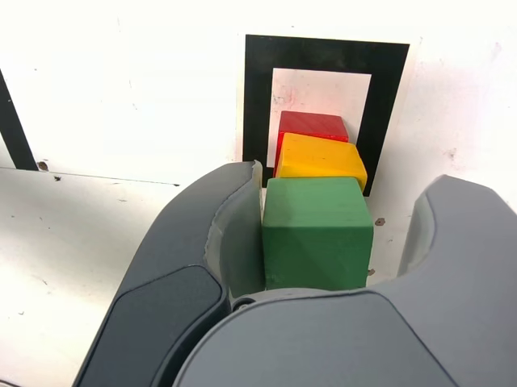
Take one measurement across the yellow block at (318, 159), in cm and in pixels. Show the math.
Physical size ≈ 4.0 cm
Edges: (280, 154), (363, 166)
Size in pixels = √((363 - 280)² + (166 - 154)²) = 84 px
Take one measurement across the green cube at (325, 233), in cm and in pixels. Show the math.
Physical size ≈ 4.0 cm
Edges: (262, 233), (372, 233)
Size in pixels = 372 - 262 = 110 px
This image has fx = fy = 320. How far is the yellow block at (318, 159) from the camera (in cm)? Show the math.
Depth = focal length × physical size / size in pixels = 320 × 4.0 / 84 = 15.2 cm
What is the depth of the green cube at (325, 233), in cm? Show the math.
Depth = focal length × physical size / size in pixels = 320 × 4.0 / 110 = 11.6 cm
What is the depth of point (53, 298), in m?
0.34
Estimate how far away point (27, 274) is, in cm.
32.8
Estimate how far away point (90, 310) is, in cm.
34.9
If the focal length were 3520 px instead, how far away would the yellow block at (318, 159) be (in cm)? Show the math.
Depth = focal length × physical size / size in pixels = 3520 × 4.0 / 84 = 167.6 cm
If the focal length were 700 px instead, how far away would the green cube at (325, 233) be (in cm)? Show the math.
Depth = focal length × physical size / size in pixels = 700 × 4.0 / 110 = 25.5 cm
